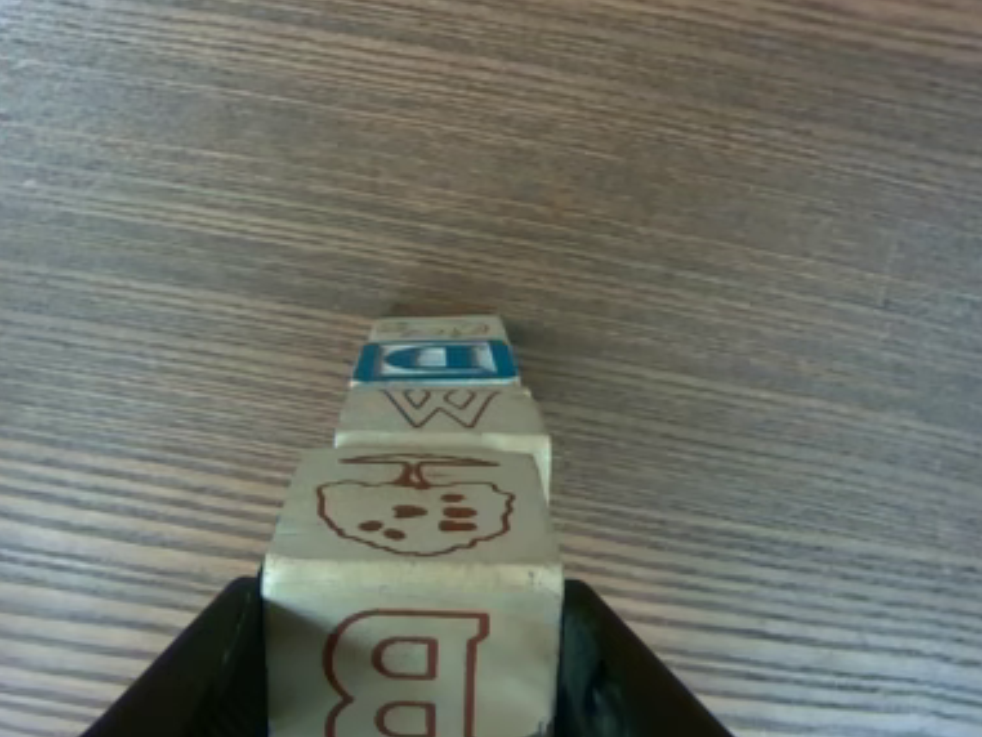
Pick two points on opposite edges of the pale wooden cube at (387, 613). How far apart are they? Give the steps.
Physical size: about 3.0 cm
Endpoints: (266, 613), (558, 613)
Apparent size = 558 - 266 = 292 px
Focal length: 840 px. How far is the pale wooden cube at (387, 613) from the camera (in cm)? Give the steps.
Depth = focal length * physical size / apparent size = 840 * 3.0 / 292 = 8.6 cm
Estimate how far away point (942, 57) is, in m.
0.188
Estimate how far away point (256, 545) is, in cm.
21.7
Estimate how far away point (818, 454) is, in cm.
20.8
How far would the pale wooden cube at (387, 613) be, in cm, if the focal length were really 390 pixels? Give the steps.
Depth = focal length * physical size / apparent size = 390 * 3.0 / 292 = 4.0 cm
